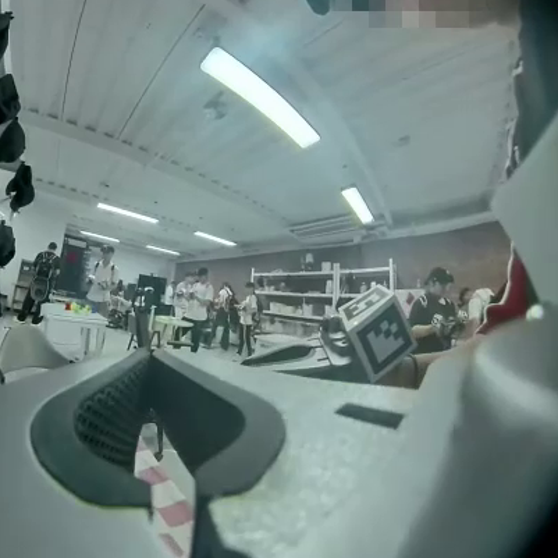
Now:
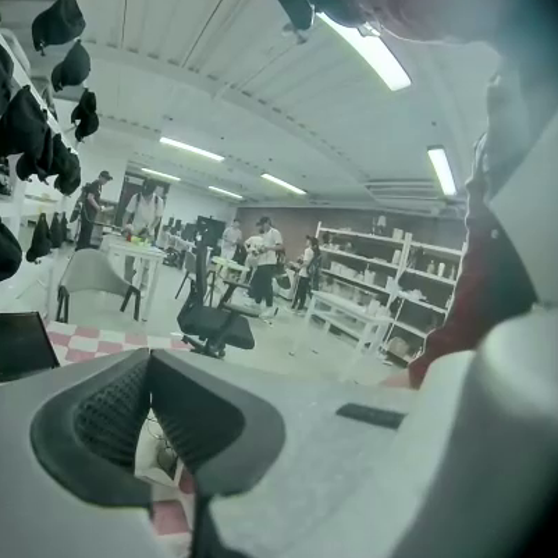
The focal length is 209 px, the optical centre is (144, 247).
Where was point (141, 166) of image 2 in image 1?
[80, 229]
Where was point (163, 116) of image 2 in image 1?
[100, 183]
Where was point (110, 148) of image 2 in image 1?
[50, 212]
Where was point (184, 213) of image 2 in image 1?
[125, 273]
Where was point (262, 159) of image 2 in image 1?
[193, 218]
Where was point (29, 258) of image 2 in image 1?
out of view
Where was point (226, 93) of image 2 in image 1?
[156, 163]
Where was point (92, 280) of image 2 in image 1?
[28, 358]
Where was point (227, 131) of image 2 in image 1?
[159, 195]
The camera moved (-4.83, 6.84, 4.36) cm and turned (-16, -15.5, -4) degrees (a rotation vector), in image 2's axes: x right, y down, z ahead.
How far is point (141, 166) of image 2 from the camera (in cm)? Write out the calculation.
Match in image 1: (80, 229)
Lens distortion: small
With the camera's turn undone = (80, 229) rotated by (16, 15.5, 4) degrees = (140, 166)
Shift in x = 140 - 141 = -1 px, too small to triangulate
Depth ≈ 456.2 cm
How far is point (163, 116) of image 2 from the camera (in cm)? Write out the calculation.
Match in image 1: (100, 183)
Lens distortion: too large to triangulate
Depth ≈ 319.0 cm
